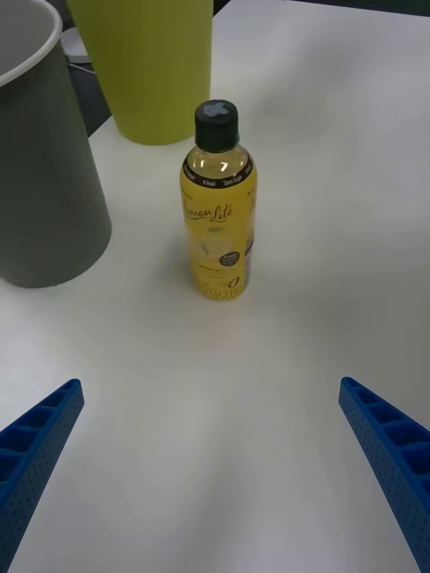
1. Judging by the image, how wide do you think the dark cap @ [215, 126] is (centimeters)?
2.9
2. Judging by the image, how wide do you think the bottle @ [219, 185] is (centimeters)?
5.9
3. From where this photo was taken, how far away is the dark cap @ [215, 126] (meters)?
0.234
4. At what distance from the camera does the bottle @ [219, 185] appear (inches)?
10.3
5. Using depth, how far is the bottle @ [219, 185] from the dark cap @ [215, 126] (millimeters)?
42
